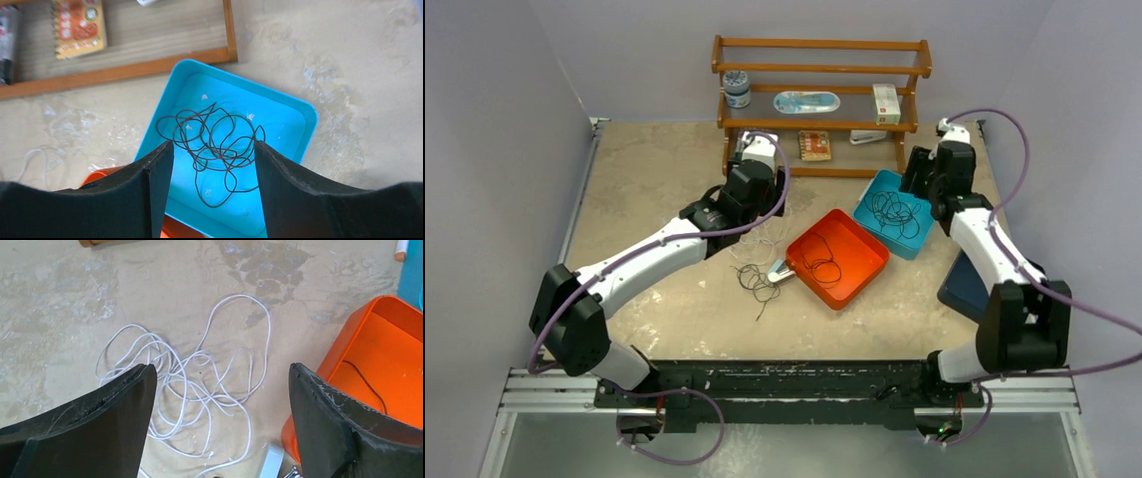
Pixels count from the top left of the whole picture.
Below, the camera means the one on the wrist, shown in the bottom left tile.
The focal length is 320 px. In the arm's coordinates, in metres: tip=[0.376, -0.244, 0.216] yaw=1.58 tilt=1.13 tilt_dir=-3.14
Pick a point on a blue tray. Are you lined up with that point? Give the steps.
Blue tray: at (422, 247)
Going straight down, the gripper lands at: (223, 396)
Error right in the image ≈ 0.216 m
Error up in the image ≈ 0.159 m
Image right, in the arm's axes = (cos(yaw), sin(yaw)) = (cos(1.58), sin(1.58)) = (-0.009, 1.000)
Image up, in the arm's axes = (-sin(yaw), cos(yaw)) = (-1.000, -0.009)
Move = error right × image right + error up × image up = 0.216 × (-0.009, 1.000) + 0.159 × (-1.000, -0.009) = (-0.161, 0.215) m
New position = tip + move = (0.376, -0.244) + (-0.161, 0.215) = (0.215, -0.029) m
Length of the move = √((-0.161)² + 0.215²) = 0.269 m
Lined up (within 0.02 m)? 0.269 ≥ 0.02, so no
